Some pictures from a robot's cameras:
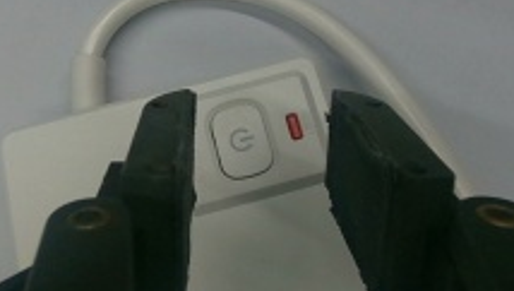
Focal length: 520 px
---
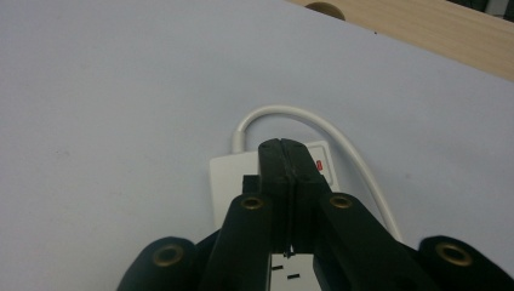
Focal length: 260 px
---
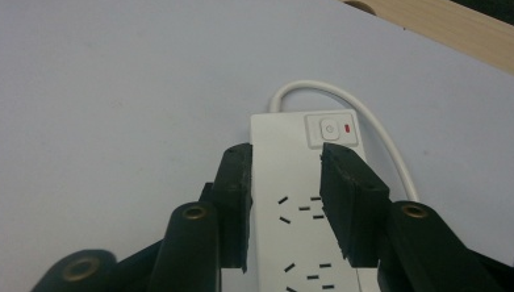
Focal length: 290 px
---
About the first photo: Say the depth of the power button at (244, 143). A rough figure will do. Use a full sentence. From where the picture was taken, the power button at (244, 143) is about 5 in away.
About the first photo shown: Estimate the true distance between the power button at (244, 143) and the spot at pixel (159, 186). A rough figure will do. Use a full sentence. Going straight from the power button at (244, 143) to the spot at pixel (159, 186) covers 2 in.
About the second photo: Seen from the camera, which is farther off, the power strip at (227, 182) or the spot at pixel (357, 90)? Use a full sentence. Of the power strip at (227, 182) and the spot at pixel (357, 90), the more remote from the camera is the spot at pixel (357, 90).
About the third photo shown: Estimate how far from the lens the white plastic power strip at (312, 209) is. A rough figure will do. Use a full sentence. The camera is separated from the white plastic power strip at (312, 209) by 8 in.
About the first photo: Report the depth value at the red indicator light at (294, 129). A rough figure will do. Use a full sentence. The estimated depth of the red indicator light at (294, 129) from the camera is 5 in.
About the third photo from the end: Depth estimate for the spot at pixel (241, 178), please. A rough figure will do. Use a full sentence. The camera sees the spot at pixel (241, 178) at a depth of 5 in.
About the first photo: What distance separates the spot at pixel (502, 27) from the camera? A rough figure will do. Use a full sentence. The spot at pixel (502, 27) appears at a camera distance of 7 in.
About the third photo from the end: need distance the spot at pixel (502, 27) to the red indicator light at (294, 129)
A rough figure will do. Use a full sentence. As the crow flies, the spot at pixel (502, 27) to the red indicator light at (294, 129) is 3 in.
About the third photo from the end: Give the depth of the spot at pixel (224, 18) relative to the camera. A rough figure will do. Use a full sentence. The z-distance from the camera to the spot at pixel (224, 18) is 6 in.
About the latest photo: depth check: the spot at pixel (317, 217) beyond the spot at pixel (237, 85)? No
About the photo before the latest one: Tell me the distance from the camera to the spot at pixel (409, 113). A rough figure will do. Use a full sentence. From where the picture was taken, the spot at pixel (409, 113) is about 8 in away.
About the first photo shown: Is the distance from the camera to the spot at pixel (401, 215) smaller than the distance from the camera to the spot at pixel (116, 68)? Yes
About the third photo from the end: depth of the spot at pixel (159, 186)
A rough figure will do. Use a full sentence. The range from the camera to the spot at pixel (159, 186) is 3 in.
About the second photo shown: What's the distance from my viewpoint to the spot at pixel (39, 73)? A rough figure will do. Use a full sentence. Relative to the camera, the spot at pixel (39, 73) sits at a depth of 9 in.
